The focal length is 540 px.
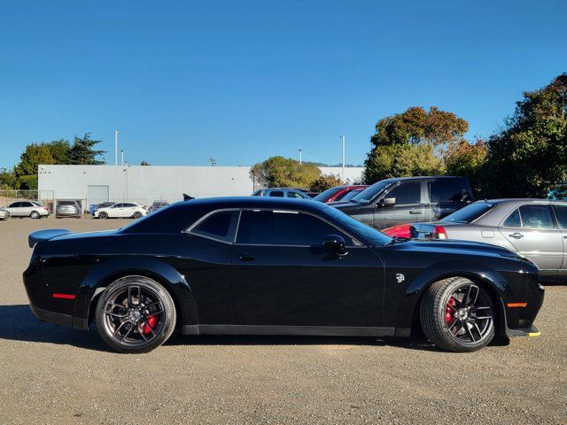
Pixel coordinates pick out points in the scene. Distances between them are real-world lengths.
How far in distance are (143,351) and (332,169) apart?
212 ft

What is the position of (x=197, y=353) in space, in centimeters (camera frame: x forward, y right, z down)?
(503, -81, 132)

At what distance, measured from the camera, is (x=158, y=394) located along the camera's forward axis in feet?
13.1

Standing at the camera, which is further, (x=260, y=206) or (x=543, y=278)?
(x=543, y=278)

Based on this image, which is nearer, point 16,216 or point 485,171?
point 485,171

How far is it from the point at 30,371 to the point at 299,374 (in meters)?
2.27

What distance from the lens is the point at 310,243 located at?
16.6 feet

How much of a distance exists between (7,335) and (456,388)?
4541mm

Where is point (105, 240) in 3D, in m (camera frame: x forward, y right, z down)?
(5.14, -1.70, 0.27)

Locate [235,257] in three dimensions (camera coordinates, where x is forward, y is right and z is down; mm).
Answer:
(4988, -447, 414)

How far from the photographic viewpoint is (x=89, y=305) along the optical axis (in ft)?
16.5

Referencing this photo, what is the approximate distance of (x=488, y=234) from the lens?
7934mm

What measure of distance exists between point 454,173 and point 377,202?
8824 mm

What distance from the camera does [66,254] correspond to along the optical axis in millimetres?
5102

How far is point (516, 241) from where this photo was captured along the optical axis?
314 inches

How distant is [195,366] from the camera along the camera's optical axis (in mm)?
4660

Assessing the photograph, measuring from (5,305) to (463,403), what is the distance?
6.08 m

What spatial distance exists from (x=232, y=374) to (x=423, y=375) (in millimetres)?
1563

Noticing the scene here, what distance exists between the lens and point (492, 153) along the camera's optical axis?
15414mm

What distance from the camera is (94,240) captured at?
16.9 ft

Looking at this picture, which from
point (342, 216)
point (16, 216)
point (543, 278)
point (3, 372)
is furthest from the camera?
point (16, 216)

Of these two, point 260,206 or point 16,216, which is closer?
point 260,206

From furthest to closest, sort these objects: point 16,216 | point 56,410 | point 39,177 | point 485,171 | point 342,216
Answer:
point 39,177 → point 16,216 → point 485,171 → point 342,216 → point 56,410
